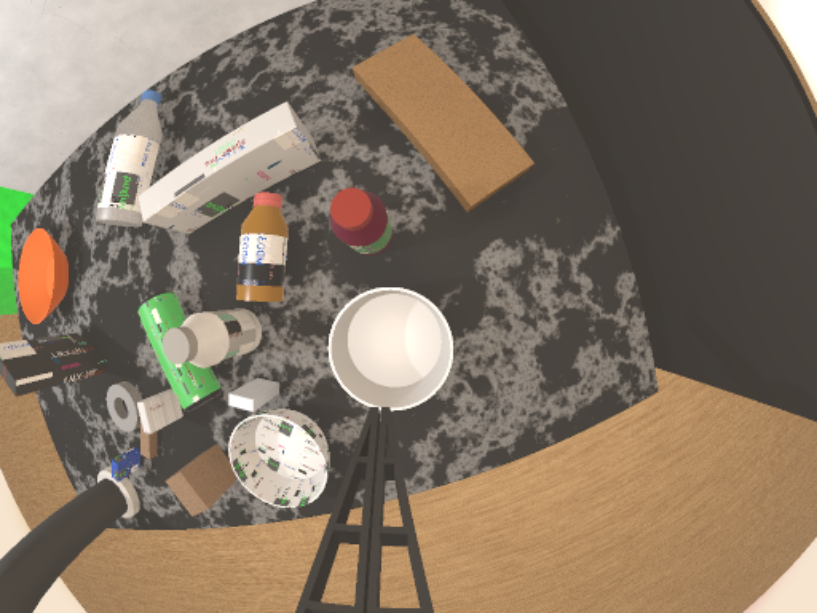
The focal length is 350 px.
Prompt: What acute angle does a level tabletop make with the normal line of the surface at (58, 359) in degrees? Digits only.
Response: 0

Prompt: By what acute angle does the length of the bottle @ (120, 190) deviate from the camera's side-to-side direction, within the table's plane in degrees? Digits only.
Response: 83

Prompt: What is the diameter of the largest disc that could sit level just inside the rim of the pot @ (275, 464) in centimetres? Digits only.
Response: 10.8

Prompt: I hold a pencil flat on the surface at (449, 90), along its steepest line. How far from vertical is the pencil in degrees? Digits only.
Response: 90

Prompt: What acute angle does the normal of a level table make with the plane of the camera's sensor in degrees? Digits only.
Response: 87

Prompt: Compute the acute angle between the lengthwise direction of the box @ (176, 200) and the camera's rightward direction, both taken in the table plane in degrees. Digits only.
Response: 23

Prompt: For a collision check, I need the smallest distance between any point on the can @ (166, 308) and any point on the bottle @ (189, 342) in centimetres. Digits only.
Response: 2.6

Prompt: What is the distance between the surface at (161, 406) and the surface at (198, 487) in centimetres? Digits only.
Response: 10.8

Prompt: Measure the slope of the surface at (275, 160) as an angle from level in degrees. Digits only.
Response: 90

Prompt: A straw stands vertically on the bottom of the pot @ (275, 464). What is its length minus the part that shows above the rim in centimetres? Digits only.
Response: 4.6

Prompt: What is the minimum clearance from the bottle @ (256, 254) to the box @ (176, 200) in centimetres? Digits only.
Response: 1.5

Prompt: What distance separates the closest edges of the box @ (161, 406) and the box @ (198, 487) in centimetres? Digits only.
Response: 5.3

